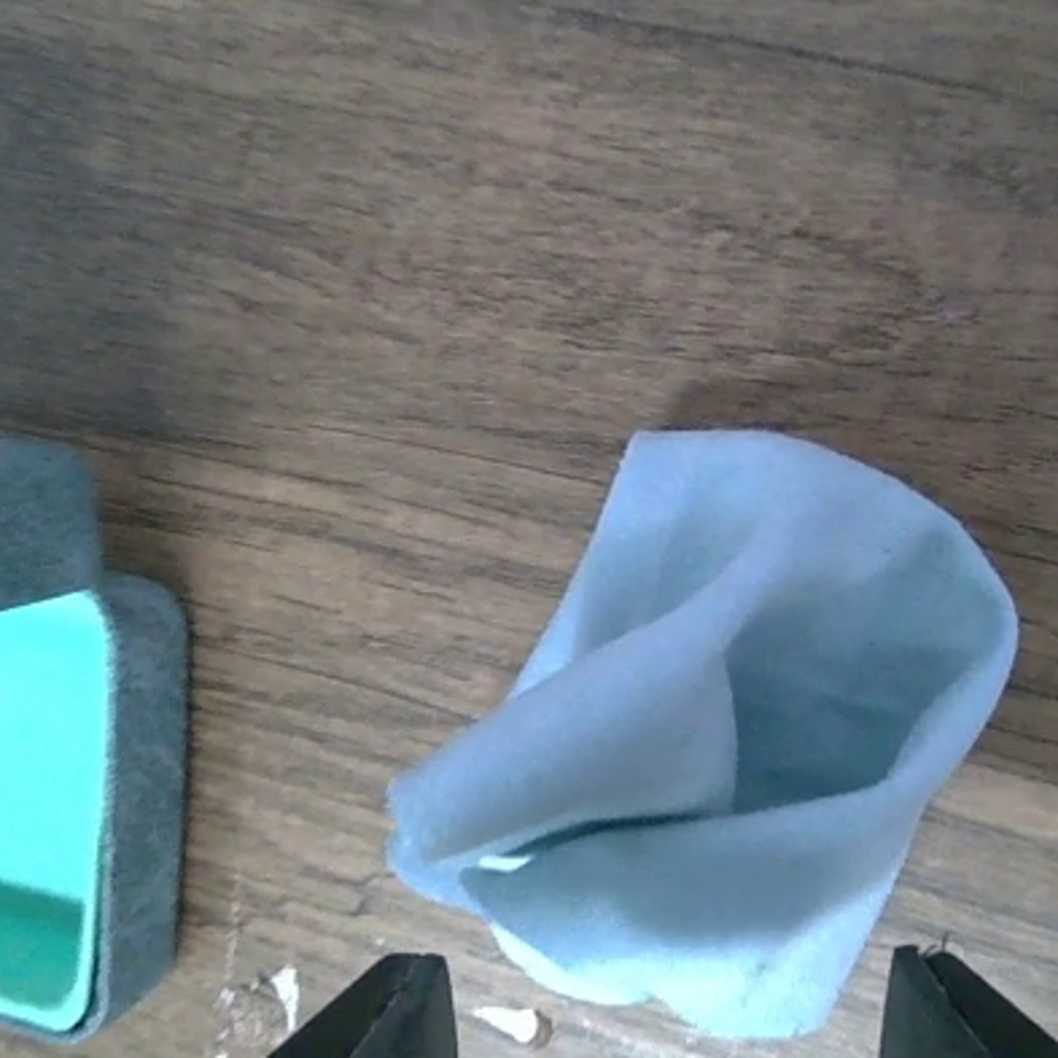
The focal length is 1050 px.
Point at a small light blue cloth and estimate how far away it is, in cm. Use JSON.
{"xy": [771, 660], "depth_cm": 11.8}
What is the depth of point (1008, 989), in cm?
13.0
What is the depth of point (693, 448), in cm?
11.4
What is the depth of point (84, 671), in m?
0.157
